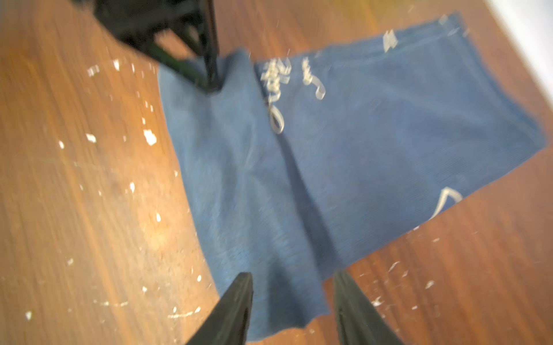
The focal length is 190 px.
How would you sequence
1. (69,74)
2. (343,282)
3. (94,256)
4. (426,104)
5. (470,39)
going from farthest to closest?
(470,39) > (426,104) > (69,74) > (94,256) > (343,282)

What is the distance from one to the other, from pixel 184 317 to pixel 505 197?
41.7cm

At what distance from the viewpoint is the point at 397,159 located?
0.811 feet

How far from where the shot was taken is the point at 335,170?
0.743 ft

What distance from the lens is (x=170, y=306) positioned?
0.17 m

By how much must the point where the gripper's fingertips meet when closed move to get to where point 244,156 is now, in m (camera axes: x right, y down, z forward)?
(-0.041, -0.066, 0.096)

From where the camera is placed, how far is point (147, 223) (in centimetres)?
18.1

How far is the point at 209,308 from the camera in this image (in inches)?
6.83

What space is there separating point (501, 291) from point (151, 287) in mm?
387

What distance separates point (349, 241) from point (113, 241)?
0.23 meters

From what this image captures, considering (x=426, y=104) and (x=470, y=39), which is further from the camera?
(x=470, y=39)

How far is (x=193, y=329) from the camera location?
0.550 ft

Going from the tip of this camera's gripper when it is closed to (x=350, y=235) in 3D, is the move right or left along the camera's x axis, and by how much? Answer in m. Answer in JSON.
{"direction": "right", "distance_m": 0.071}

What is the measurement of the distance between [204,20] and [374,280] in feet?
0.88

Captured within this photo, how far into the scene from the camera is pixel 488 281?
233 millimetres

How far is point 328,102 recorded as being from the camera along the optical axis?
249 millimetres

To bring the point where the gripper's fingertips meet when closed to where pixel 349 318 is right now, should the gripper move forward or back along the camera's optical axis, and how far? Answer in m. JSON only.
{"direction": "back", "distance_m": 0.019}

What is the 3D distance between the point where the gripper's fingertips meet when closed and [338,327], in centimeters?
2.7

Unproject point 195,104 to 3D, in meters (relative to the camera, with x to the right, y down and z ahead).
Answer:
(-0.087, -0.065, 0.198)

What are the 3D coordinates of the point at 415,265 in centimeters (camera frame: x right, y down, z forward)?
(15.3, 9.8, 22.0)

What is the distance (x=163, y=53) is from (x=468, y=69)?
43.3 cm

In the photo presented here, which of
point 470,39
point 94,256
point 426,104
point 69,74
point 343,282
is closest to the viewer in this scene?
point 343,282

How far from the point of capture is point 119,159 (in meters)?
0.19

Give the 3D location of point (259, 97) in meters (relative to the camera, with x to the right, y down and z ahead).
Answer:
(-0.023, -0.078, 0.214)

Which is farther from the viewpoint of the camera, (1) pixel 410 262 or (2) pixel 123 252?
(1) pixel 410 262

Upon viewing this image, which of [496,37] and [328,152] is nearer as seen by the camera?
[328,152]

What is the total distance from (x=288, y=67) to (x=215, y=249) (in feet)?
0.71
